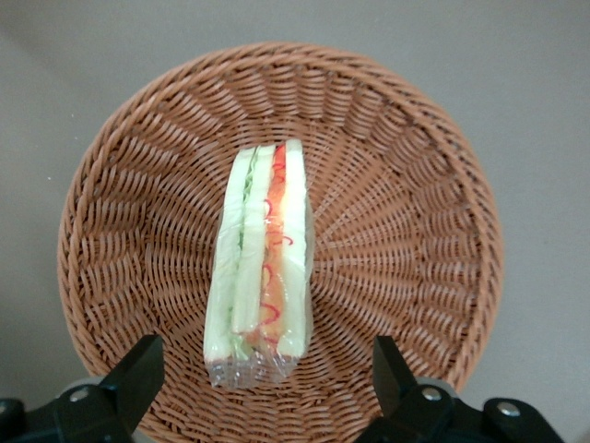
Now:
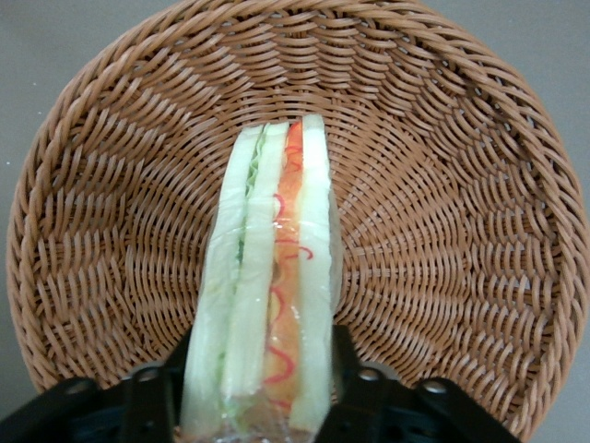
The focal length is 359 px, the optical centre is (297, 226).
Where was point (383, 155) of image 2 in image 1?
[349, 169]
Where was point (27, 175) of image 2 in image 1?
[75, 187]
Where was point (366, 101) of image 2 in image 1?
[335, 127]
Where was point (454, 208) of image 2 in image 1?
[407, 210]
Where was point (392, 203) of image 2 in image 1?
[357, 206]
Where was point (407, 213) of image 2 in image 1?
[368, 214]
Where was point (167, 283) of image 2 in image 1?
[179, 273]
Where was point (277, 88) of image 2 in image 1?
[266, 118]
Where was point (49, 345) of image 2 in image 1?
[89, 320]
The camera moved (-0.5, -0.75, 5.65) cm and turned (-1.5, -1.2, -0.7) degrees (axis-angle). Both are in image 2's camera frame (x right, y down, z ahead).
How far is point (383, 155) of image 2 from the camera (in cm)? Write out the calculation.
In image 1: (349, 169)
Lens distortion: small
Corrected for the turn = (349, 169) rotated by (1.5, 1.2, 0.7) degrees = (358, 160)
Shift in x = 358 - 383 = -25 px
Pixels from centre = 358 - 297 = 61 px
Depth = (focal length * move right - pixels from centre * move ahead) / shift = (359 * (-0.5) - 61 * 5.65) / (-25) = (-179.5 - 344.65) / (-25) = -524.15 / (-25) = 21.0 cm
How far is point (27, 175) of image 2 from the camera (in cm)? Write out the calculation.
In image 1: (75, 187)
Lens distortion: small
Corrected for the turn = (75, 187) rotated by (1.5, 1.2, 0.7) degrees = (85, 175)
Shift in x = 85 - 27 = 58 px
Pixels from centre = 85 - 297 = -212 px
Depth = (focal length * move right - pixels from centre * move ahead) / shift = (359 * (-0.5) - (-212) * 5.65) / 58 = (-179.5 - (-1197.8)) / 58 = 1018.3 / 58 = 17.6 cm
